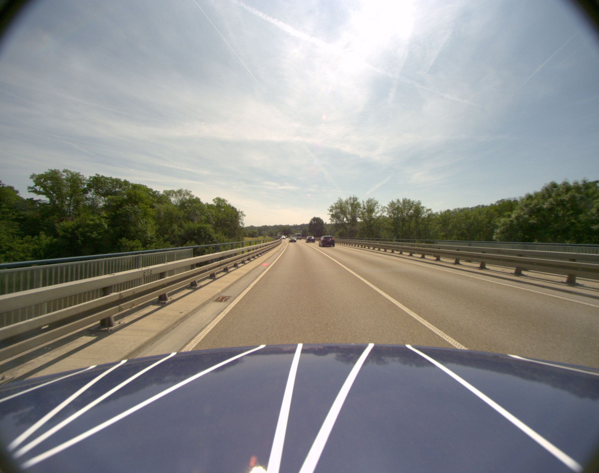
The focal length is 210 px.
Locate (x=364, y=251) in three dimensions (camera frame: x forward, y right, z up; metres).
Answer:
(19.42, 5.92, -1.18)

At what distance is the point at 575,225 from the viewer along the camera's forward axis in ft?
68.4

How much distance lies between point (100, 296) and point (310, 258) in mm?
12679

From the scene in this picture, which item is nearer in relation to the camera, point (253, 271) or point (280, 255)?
point (253, 271)

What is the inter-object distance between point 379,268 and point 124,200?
59.5m

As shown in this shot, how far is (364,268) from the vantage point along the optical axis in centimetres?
1000

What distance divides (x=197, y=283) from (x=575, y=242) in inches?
1307

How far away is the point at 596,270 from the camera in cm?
577

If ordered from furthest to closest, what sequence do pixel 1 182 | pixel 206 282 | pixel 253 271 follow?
pixel 1 182 > pixel 253 271 > pixel 206 282

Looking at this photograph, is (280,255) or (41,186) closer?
(280,255)

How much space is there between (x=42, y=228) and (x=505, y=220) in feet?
336

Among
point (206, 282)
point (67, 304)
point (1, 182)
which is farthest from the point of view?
point (1, 182)

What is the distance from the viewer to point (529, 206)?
2336cm

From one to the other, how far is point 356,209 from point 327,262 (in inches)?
2713

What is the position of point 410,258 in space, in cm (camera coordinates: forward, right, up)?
(1302, 682, -120)

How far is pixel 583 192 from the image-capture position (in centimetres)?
2175

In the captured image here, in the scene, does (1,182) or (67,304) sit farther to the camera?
(1,182)

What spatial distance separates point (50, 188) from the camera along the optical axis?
215 feet

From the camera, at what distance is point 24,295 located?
3001 mm

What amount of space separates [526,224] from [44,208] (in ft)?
363

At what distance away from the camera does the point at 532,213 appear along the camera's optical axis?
23264 millimetres

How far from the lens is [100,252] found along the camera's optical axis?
45842 millimetres

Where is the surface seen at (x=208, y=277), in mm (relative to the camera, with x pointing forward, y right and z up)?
(6232, -2738, -1147)
